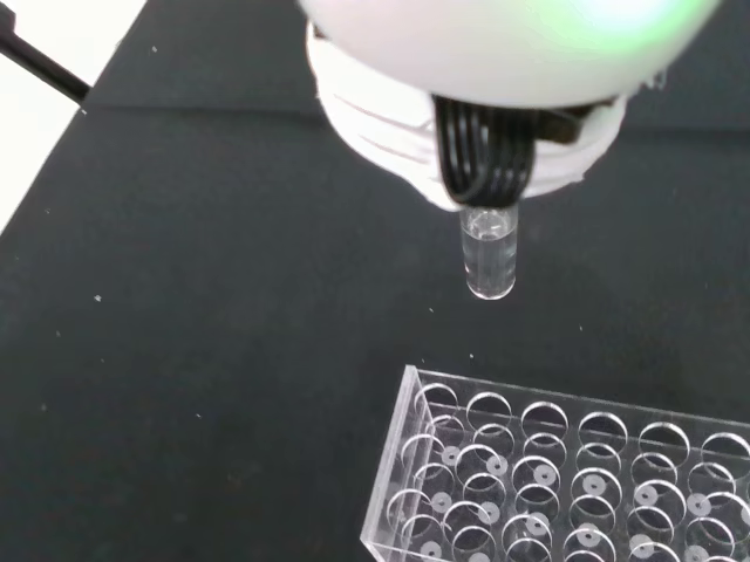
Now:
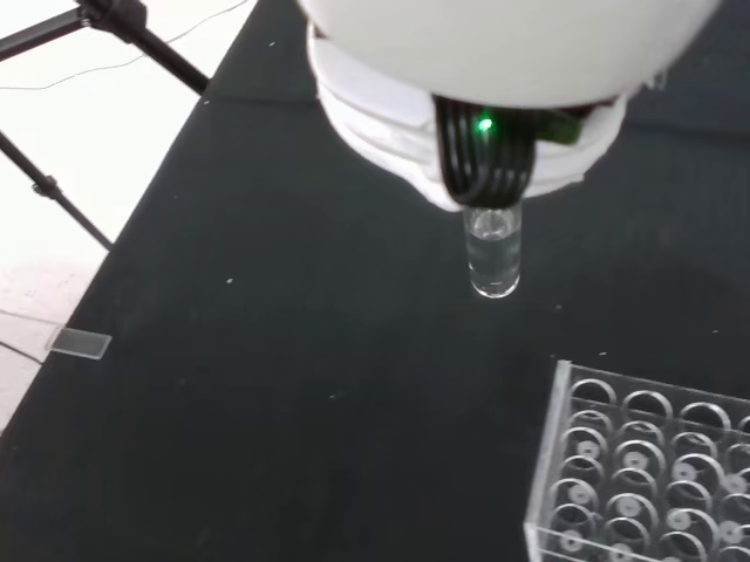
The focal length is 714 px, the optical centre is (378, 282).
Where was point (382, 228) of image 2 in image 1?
[249, 236]
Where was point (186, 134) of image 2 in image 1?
[59, 142]
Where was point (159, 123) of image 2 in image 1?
hidden
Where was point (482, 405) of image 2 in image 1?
[333, 414]
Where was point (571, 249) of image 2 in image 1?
[431, 255]
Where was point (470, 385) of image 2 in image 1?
[323, 394]
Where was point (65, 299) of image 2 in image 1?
out of view
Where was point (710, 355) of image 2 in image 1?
[556, 357]
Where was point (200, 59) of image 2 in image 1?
hidden
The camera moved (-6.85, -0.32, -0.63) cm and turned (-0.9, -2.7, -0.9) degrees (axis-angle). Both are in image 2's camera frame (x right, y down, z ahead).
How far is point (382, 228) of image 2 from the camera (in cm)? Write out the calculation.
Match in image 1: (249, 236)
Lens distortion: small
Without the rotation = (249, 236) rotated by (0.9, 2.7, 0.9) degrees = (284, 223)
Parallax in x = 284 - 382 = -98 px
Pixels from centre = 284 - 378 = -94 px
Depth = (focal length · move right - pixels from centre · move ahead) / parallax = (714 · (-6.85) - (-94) · (-0.63)) / (-98) = (-4890.9 - 59.22) / (-98) = -4950.12 / (-98) = 50.5 cm
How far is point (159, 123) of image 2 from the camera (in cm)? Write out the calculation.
Match in image 1: hidden, so can't triangulate
Estimated depth ≈ 173.3 cm
